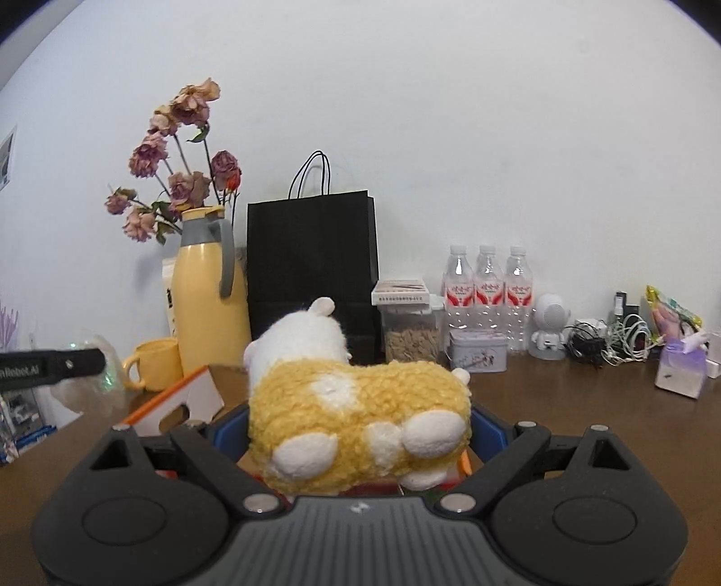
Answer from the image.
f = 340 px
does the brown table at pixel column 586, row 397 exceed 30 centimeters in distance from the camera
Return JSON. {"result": true}
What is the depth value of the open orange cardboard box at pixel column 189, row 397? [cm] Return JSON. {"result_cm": 39.3}
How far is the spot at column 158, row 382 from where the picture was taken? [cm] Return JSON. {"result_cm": 52.3}
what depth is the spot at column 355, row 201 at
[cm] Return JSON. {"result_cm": 56.2}
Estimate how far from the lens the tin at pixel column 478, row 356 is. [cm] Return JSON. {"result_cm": 57.1}
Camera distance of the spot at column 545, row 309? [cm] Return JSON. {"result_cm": 60.1}
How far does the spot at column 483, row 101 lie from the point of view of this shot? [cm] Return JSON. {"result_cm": 57.6}
